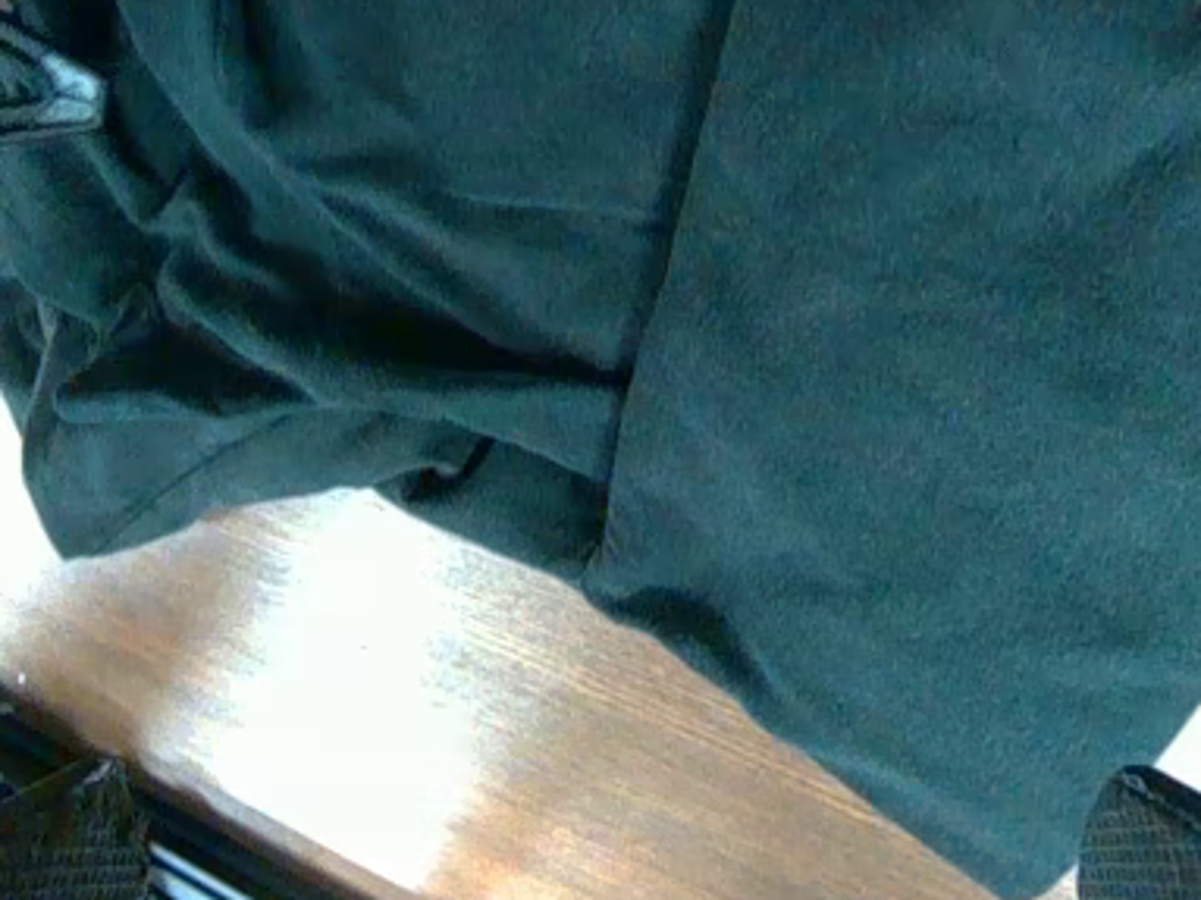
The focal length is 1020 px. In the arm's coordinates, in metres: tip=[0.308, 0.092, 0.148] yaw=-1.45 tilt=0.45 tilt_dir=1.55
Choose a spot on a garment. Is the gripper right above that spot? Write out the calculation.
Garment: pixel (876, 290)
Going straight down, the gripper lands at: (913, 387)
Error right in the picture ≈ -0.011 m
Error up in the picture ≈ 0.019 m
Picture right, in the arm's axes = (cos(yaw), sin(yaw)) = (cos(-1.45), sin(-1.45)) = (0.121, -0.993)
Picture up, in the arm's axes = (-sin(yaw), cos(yaw)) = (0.993, 0.121)
Move = error right * picture right + error up * picture up = -0.011 * (0.121, -0.993) + 0.019 * (0.993, 0.121) = (0.018, 0.013) m
New position = tip + move = (0.308, 0.092) + (0.018, 0.013) = (0.326, 0.105) m
Length of the move = sqrt(0.018^2 + 0.013^2) = 0.022 m
Lined up (within 0.02 m)? 0.022 >= 0.02, so no
